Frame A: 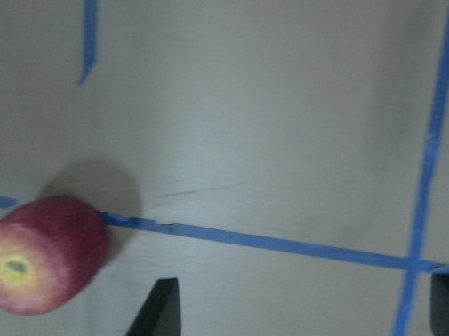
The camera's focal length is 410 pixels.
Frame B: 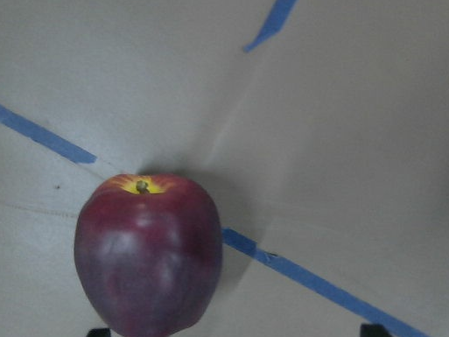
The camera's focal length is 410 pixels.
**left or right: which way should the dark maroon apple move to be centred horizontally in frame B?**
right

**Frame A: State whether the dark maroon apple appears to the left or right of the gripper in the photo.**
left

